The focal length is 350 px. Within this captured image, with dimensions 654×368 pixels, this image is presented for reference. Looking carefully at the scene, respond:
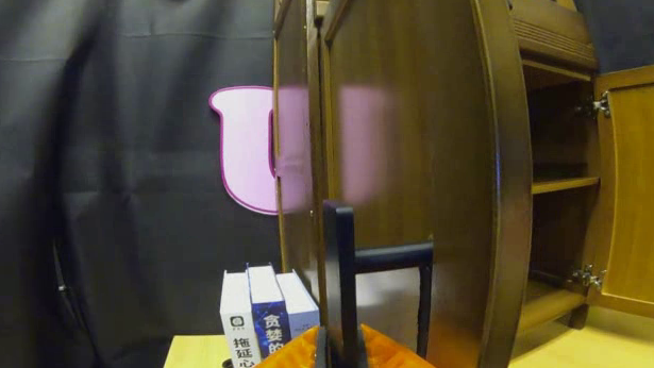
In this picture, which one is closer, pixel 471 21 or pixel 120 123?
pixel 471 21

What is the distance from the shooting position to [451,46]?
11.1 centimetres

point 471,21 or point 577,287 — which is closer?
point 471,21

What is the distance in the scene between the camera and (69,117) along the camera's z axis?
431mm

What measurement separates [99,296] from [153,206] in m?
0.226

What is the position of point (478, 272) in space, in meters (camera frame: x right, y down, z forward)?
(0.051, 0.035, 0.105)

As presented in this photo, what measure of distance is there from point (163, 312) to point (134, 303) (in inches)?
3.18

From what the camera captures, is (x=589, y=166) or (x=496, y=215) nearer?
(x=496, y=215)

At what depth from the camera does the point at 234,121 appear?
0.641m

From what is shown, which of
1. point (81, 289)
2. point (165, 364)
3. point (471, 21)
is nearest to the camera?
point (471, 21)

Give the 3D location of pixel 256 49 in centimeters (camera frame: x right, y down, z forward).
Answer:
(-14.8, -31.7, 64.8)

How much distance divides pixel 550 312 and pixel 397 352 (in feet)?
1.902

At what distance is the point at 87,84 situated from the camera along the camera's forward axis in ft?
1.536

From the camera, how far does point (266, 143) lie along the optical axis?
66.3 centimetres

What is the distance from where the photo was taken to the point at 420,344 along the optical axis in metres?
0.134

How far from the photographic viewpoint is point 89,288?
1.506 feet

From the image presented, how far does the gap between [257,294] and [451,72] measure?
12.70 inches

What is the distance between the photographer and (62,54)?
1.194 ft

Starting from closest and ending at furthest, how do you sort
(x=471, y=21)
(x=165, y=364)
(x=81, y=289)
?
(x=471, y=21) → (x=81, y=289) → (x=165, y=364)

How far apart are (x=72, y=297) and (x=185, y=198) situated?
0.315 metres

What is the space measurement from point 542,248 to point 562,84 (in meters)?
0.404

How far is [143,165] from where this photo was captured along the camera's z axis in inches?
23.04

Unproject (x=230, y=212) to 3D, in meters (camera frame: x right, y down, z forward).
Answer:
(-0.195, 0.065, 0.663)
